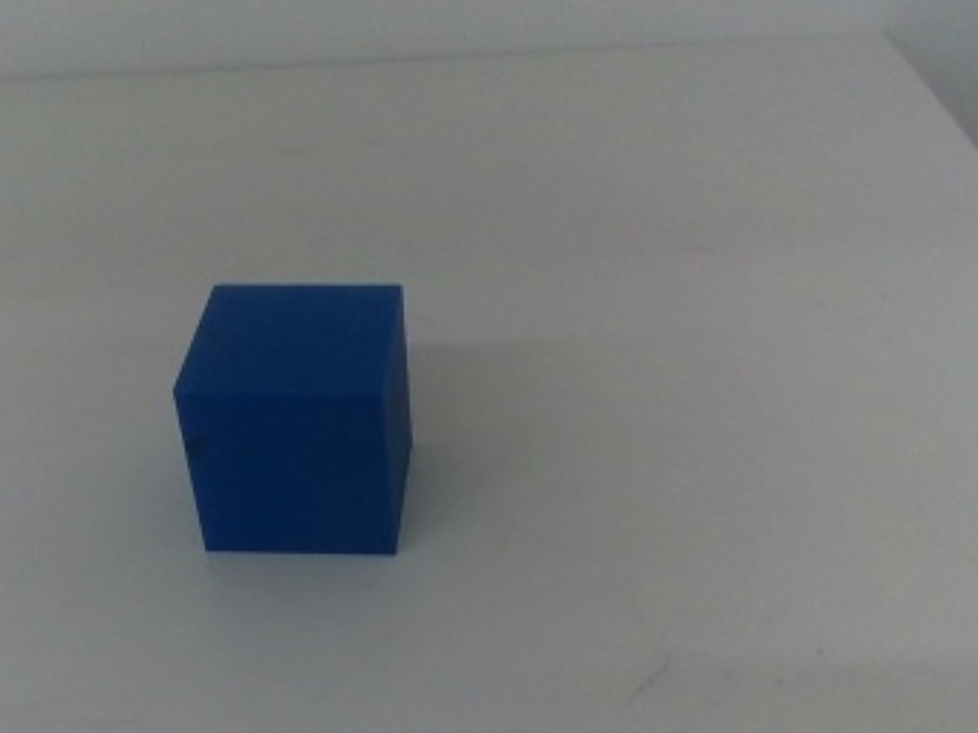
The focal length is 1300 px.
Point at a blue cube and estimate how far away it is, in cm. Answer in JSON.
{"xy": [295, 417], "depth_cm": 31.1}
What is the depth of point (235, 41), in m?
0.604
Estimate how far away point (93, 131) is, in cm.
57.0
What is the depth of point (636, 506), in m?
0.344
